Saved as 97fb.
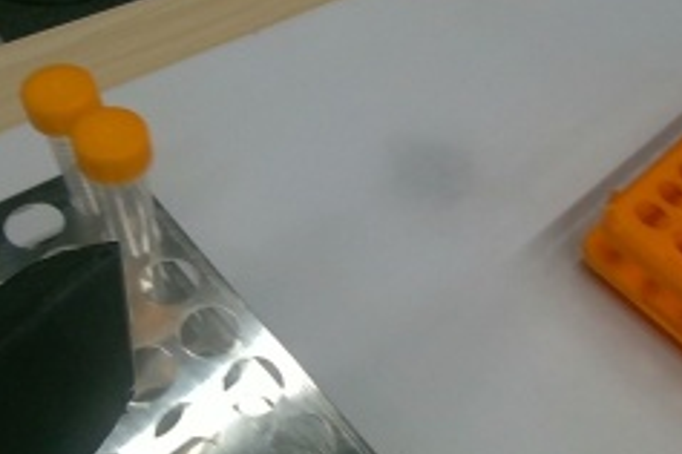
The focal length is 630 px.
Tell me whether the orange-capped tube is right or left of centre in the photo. Left
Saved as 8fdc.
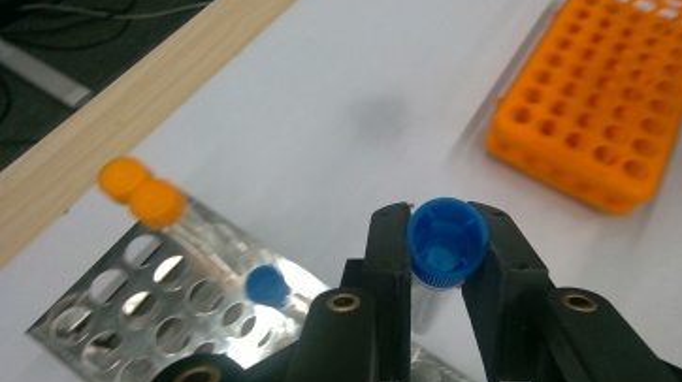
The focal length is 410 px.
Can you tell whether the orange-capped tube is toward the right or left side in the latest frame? Left
